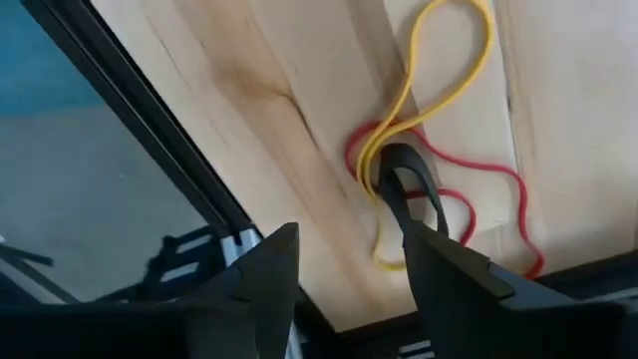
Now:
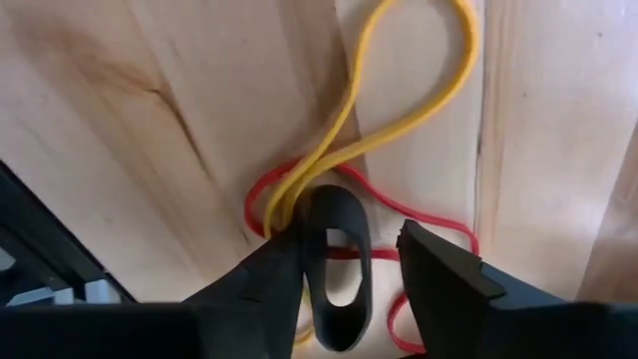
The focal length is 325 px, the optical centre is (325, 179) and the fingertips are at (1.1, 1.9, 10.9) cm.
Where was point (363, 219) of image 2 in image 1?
[426, 167]
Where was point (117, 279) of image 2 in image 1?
[258, 229]
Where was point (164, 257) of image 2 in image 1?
[290, 209]
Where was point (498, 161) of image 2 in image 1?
[528, 117]
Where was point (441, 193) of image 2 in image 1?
[485, 145]
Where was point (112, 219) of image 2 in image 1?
[258, 185]
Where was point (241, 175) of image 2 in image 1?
[338, 142]
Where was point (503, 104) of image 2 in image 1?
[522, 70]
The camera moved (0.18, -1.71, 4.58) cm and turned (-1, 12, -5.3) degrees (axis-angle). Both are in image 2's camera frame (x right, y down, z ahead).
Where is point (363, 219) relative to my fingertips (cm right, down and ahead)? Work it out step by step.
Same point in image 1: (426, 167)
Lens distortion: small
Corrected for the turn = (426, 167) rotated by (1, -12, 5.3) degrees = (356, 168)
Parallax in y = 168 - 219 = -51 px
Pixels from centre = 168 - 179 = -11 px
Depth = (focal length * move down - pixels from centre * move ahead) / parallax = (325 * (-1.71) - (-11) * 4.58) / (-51) = (-555.75 - (-50.38)) / (-51) = -505.37 / (-51) = 9.9 cm
Right of the camera = (x - centre x) * depth / focal length = (363 - 325) * 9.9 / 325 = 1.2 cm
Down from the camera = (y - centre y) * depth / focal length = (219 - 179) * 9.9 / 325 = 1.2 cm
Offset = (right, down, depth) - fingertips = (1.2, 1.2, 9.9) - (1.1, 1.9, 10.9) = (0.1, -0.7, -1.0) cm
Would closing now pinch that exact spot? yes
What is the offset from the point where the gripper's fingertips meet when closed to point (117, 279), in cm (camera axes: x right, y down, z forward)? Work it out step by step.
Same point in image 1: (258, 229)
Lens distortion: small
Corrected for the turn = (258, 229) rotated by (1, -12, 5.3) degrees = (179, 216)
Parallax in y = 216 - 279 = -63 px
Pixels from centre = 216 - 179 = 37 px
Depth = (focal length * move down - pixels from centre * move ahead) / parallax = (325 * (-1.71) - 37 * 4.58) / (-63) = (-555.75 - 169.46) / (-63) = -725.21 / (-63) = 11.5 cm
Right of the camera ~ -7.5 cm
Down from the camera ~ 3.6 cm
Offset = (right, down, depth) - fingertips = (-7.5, 3.6, 11.5) - (1.1, 1.9, 10.9) = (-8.6, 1.7, 0.6) cm
Would closing now pinch that exact spot? no
